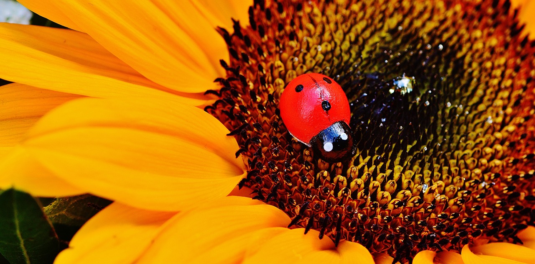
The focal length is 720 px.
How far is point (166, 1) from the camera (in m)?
0.159
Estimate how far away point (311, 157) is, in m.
0.156
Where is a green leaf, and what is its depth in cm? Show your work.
Location: (75, 209)
Endpoints: (47, 214), (110, 202)
Span in the image = sqrt((110 - 47)^2 + (214 - 202)^2) = 64 px
True span: about 1.2 cm
Distance from the camera = focal length * true span / span in the image = 720 * 1.2 / 64 = 13.5 cm
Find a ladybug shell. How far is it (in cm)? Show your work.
Location: (312, 105)
Endpoints: (282, 120), (343, 91)
Span in the image = sqrt((343 - 282)^2 + (120 - 91)^2) = 68 px
True span: about 1.4 cm
Distance from the camera = focal length * true span / span in the image = 720 * 1.4 / 68 = 14.8 cm
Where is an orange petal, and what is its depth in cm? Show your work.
Location: (138, 152)
Endpoints: (29, 134), (243, 166)
Span in the image = sqrt((243 - 29)^2 + (166 - 134)^2) = 216 px
True span: about 3.8 cm
Distance from the camera = focal length * true span / span in the image = 720 * 3.8 / 216 = 12.7 cm
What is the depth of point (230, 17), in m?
0.175
